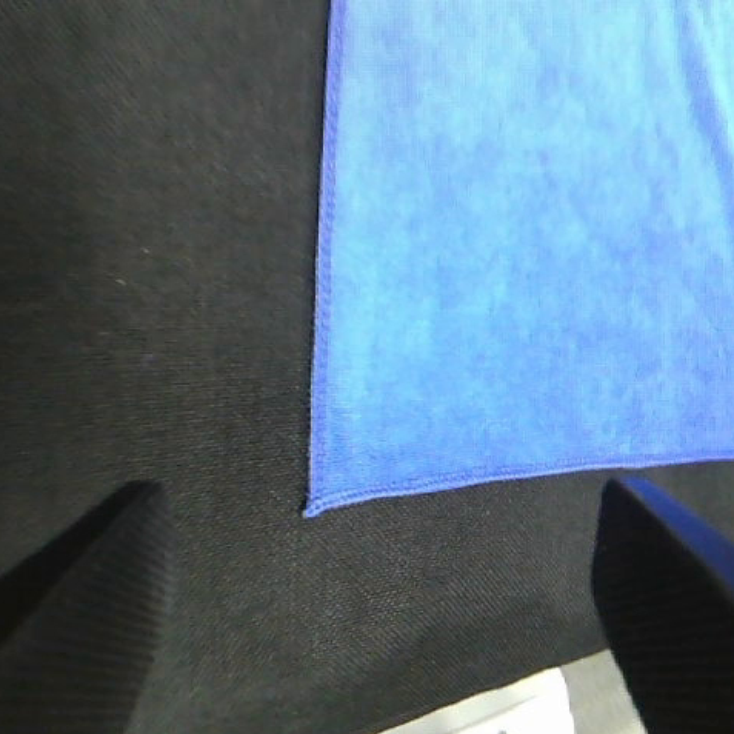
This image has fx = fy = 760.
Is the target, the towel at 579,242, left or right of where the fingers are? Right.
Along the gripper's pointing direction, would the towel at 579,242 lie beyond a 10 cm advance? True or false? True.
